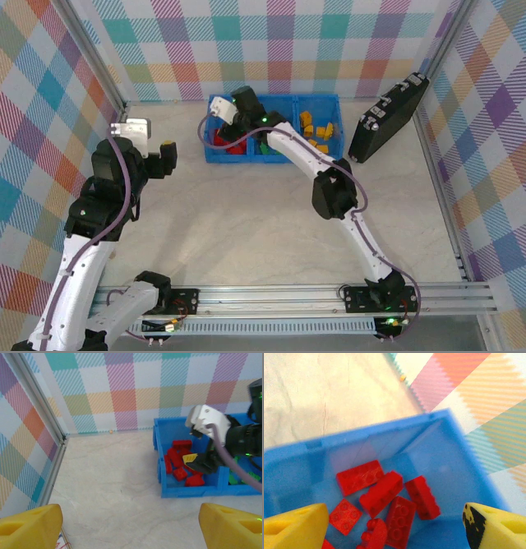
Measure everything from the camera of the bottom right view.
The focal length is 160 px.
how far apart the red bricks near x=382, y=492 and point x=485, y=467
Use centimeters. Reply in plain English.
Just about 21.5 centimeters.

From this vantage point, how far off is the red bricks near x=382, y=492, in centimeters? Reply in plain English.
Somewhere near 21.3 centimeters.

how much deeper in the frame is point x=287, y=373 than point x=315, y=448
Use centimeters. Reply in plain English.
Approximately 13.7 centimeters.

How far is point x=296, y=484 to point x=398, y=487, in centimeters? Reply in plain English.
That's roughly 12.7 centimeters.

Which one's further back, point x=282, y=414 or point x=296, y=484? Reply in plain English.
Point x=282, y=414 lies farther out.

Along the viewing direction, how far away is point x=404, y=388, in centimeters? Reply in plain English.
The camera is 38.9 centimeters from point x=404, y=388.

